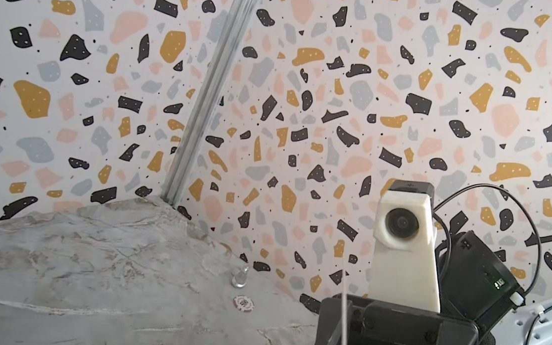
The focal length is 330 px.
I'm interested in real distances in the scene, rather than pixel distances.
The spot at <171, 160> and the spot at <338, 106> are 42.5 centimeters apart.
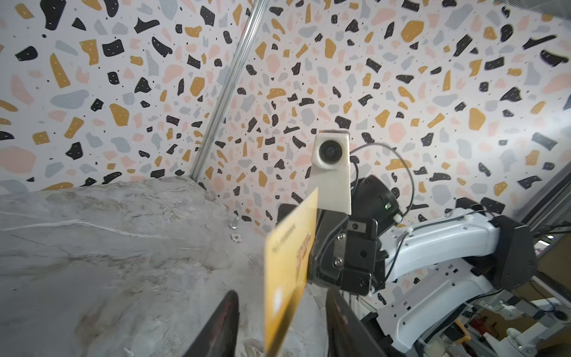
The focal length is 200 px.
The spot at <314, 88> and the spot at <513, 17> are 55.2 centimeters apart.
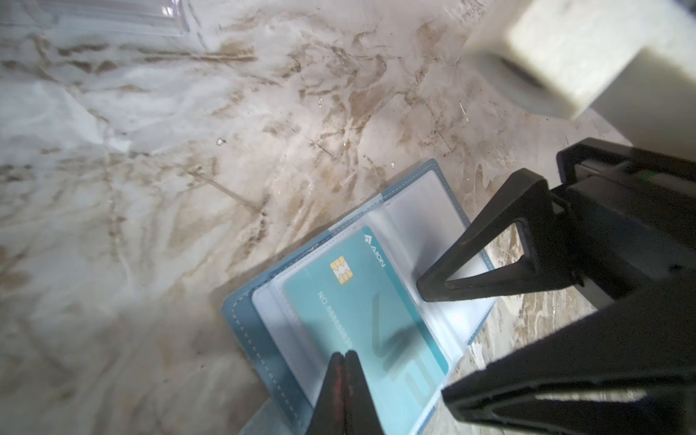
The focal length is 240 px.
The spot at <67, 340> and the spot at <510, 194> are 18.2 centimeters apart.
